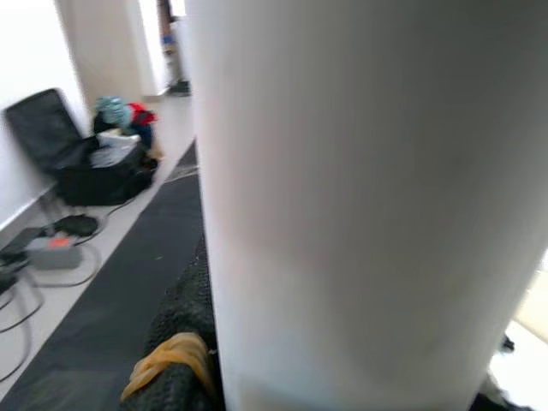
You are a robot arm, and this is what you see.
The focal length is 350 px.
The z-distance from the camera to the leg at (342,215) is 4 cm.
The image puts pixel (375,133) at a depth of 4 cm.
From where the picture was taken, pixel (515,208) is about 4 cm away.
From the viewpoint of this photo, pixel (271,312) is 5 cm away.
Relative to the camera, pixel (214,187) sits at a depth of 5 cm.
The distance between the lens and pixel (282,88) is 4 cm.
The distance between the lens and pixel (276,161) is 4 cm.
